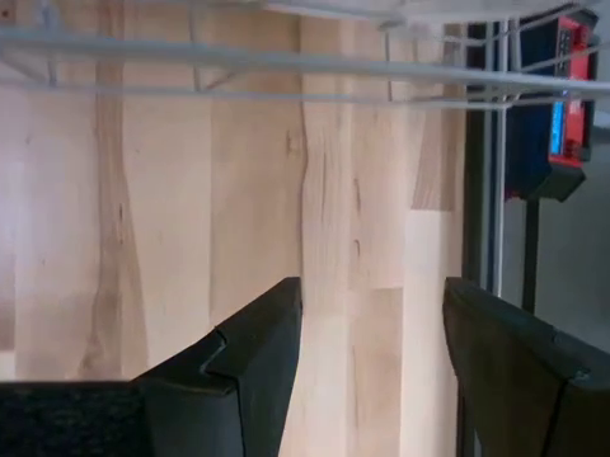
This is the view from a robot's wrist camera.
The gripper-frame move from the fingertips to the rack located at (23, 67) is 6.3 inches to the left, 2.3 inches up and 4.3 inches forward.
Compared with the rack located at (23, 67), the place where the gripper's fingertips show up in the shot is lower.
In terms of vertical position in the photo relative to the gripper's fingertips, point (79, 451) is further down.
